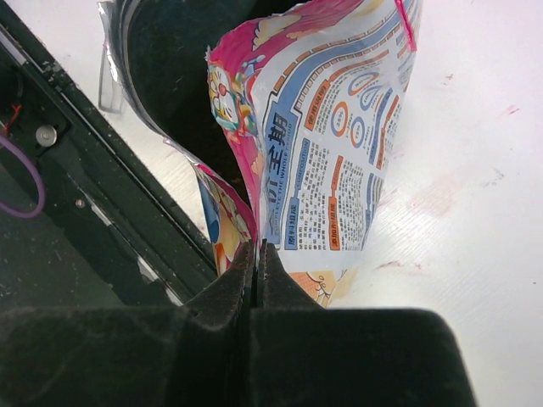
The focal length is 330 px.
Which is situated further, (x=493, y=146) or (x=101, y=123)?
(x=101, y=123)

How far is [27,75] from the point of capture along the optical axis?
0.44 m

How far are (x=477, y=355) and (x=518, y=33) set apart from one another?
393 millimetres

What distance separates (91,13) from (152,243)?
31.6 centimetres

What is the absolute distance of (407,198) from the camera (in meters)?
0.41

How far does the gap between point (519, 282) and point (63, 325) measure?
0.49 metres

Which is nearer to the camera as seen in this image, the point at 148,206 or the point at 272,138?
the point at 272,138

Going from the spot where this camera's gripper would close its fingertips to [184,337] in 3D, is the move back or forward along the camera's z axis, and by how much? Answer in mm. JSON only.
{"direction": "back", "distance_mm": 110}

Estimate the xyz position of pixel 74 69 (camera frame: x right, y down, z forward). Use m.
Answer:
(-0.268, -0.182, 0.442)

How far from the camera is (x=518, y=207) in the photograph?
15.68 inches

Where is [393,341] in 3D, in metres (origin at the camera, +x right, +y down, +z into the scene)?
(0.012, 0.013, 0.032)

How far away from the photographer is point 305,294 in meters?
0.09

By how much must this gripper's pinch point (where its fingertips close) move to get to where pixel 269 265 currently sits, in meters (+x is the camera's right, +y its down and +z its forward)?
(0.005, 0.001, -0.036)

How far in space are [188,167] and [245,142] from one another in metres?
0.30

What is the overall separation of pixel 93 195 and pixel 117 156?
62 mm

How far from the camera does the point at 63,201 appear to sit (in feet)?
1.48

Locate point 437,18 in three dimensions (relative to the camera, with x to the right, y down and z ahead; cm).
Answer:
(19.8, -22.6, 39.8)

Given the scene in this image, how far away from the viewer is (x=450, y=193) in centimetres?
40.5

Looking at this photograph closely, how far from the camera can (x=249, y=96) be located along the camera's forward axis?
5.73 inches

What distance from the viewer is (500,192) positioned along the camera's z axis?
400 mm

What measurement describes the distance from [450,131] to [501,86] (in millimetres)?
78

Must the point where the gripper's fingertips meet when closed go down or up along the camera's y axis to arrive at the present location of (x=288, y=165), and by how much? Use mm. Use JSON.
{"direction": "up", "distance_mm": 41}

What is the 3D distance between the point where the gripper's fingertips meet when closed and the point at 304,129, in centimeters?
7.5

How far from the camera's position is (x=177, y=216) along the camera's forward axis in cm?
43.9
